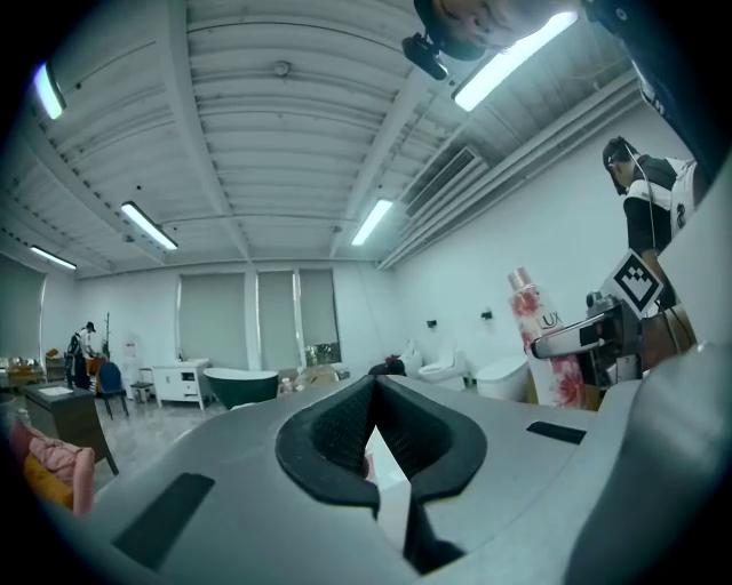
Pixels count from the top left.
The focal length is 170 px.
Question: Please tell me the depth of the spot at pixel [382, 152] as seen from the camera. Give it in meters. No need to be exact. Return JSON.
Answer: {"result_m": 1.36}

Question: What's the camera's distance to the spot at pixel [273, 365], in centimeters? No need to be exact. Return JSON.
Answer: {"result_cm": 303}

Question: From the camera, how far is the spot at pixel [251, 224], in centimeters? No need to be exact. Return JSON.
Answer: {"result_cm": 231}

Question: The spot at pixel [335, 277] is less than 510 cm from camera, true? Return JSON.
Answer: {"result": true}

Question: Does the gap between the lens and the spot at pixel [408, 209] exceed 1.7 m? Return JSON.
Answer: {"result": true}

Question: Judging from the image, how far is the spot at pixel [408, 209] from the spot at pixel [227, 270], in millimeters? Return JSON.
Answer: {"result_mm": 3674}

